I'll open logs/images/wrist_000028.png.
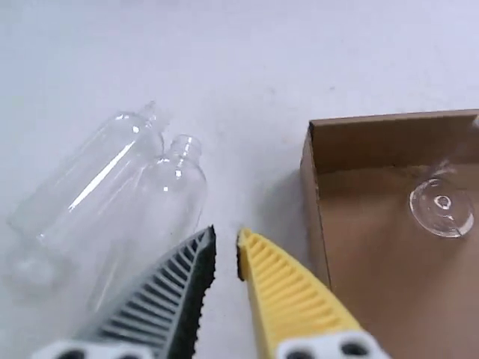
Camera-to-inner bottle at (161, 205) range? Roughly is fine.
24 centimetres
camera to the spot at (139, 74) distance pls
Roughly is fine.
28 centimetres
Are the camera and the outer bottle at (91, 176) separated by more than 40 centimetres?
no
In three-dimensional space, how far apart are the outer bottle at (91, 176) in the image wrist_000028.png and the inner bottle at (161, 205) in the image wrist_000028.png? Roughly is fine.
6 centimetres
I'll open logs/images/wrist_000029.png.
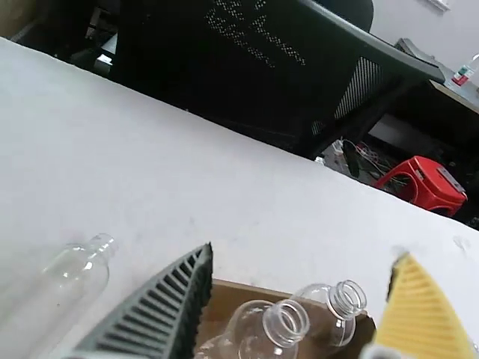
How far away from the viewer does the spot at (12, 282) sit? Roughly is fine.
23 centimetres
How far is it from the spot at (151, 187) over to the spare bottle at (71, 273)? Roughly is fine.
10 centimetres
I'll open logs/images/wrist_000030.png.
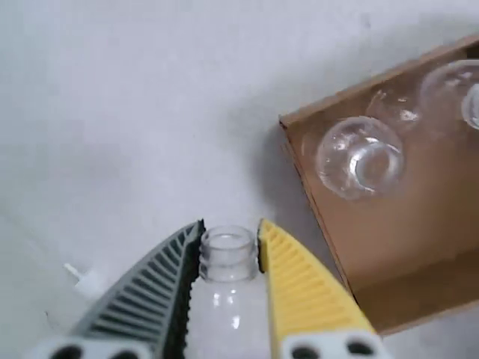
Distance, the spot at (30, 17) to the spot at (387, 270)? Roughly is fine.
32 centimetres
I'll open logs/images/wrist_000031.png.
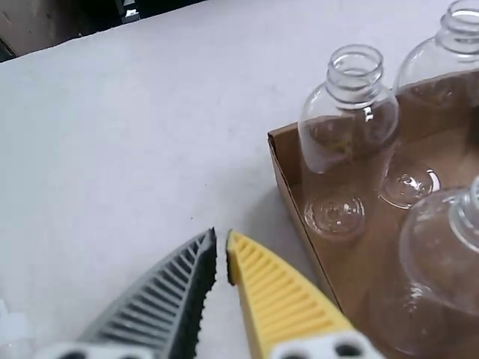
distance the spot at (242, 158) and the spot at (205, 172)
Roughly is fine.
3 centimetres
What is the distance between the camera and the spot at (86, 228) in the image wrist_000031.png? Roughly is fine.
25 centimetres
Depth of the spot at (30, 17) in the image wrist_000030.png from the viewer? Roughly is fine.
24 centimetres
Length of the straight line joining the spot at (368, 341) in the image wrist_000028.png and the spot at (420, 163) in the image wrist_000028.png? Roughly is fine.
19 centimetres
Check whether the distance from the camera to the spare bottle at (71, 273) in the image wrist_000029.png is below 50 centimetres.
yes
